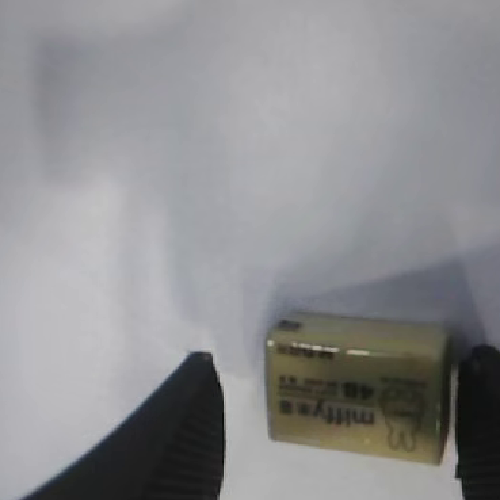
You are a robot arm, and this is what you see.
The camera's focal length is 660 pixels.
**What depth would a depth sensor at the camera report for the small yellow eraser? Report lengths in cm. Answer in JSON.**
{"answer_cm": 11.0}

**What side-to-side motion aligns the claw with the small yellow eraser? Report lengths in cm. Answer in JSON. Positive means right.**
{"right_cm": 0.3}

